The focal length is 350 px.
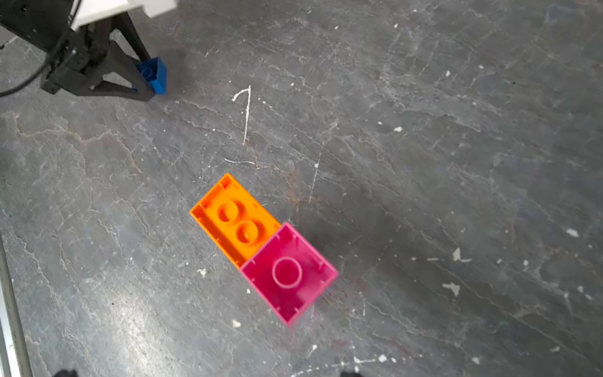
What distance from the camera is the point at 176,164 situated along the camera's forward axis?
0.352 meters

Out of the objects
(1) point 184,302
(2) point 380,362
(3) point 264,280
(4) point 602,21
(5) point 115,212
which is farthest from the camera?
(4) point 602,21

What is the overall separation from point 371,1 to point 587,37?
18.3cm

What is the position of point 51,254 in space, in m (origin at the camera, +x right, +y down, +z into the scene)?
(-0.268, 0.067, 0.322)

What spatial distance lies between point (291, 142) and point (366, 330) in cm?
16.9

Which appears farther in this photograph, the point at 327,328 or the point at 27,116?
the point at 27,116

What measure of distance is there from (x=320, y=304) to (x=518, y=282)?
139mm

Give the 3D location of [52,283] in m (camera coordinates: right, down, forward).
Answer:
(-0.257, 0.093, 0.310)

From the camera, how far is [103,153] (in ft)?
1.193

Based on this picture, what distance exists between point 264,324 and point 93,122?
30.2 centimetres

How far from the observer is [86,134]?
376 mm

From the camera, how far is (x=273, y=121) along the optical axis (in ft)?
1.188

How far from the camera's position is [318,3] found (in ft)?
1.363

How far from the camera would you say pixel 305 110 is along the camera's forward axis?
0.365 m

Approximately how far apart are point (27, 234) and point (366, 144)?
1.231 feet

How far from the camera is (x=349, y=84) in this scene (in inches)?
14.61

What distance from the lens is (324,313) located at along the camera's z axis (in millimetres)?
293

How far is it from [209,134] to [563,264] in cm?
30.3

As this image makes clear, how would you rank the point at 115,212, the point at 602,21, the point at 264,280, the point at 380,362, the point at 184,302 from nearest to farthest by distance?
1. the point at 264,280
2. the point at 380,362
3. the point at 184,302
4. the point at 115,212
5. the point at 602,21

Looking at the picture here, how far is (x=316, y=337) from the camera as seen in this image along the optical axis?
287mm

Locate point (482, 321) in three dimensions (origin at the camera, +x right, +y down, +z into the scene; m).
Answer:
(0.123, 0.089, 0.288)

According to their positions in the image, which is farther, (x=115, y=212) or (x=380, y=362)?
(x=115, y=212)

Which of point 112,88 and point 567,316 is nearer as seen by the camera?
point 567,316
